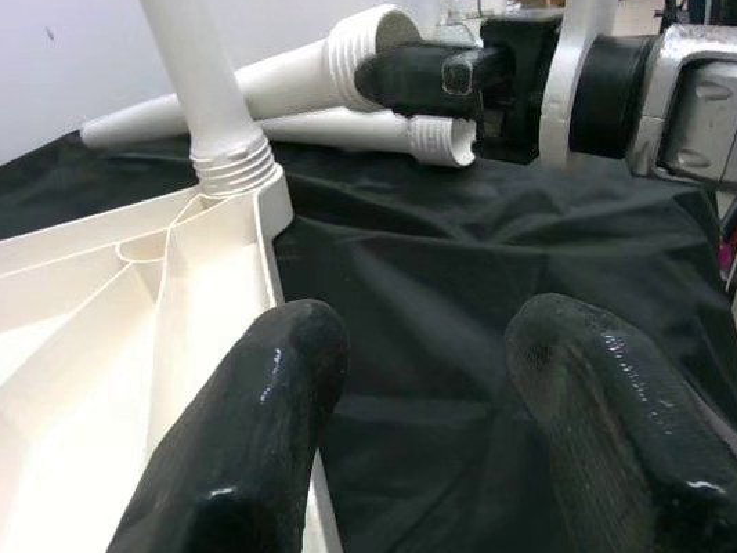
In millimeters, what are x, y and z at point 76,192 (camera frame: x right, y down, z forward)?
(-225, -65, 436)

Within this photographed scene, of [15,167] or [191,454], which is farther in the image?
[15,167]

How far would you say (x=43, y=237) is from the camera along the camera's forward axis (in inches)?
11.96

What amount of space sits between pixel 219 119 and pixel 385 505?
226mm

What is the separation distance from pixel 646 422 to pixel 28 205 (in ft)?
1.564

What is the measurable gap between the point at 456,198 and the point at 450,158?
0.139ft

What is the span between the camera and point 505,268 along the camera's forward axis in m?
0.264

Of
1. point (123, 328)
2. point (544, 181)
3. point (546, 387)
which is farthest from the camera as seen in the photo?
point (544, 181)

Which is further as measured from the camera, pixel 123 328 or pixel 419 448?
pixel 123 328

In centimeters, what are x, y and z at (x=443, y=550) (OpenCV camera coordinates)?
(2.1, 7.8, 15.6)

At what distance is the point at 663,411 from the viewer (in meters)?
0.061

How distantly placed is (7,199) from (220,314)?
295 mm

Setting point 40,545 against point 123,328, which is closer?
point 40,545

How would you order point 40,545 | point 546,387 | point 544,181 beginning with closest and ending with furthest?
1. point 546,387
2. point 40,545
3. point 544,181

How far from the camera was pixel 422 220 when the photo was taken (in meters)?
0.319

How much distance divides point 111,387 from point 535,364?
0.191 m

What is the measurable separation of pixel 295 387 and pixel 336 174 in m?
0.336

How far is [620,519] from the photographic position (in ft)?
0.205

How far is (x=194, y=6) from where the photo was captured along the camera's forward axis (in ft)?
0.938

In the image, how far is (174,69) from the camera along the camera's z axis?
11.99 inches

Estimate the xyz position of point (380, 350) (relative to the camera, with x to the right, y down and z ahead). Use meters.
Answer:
(0.005, 0.031, 0.237)

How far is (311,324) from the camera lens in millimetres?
87

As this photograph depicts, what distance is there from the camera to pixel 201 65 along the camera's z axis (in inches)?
11.71
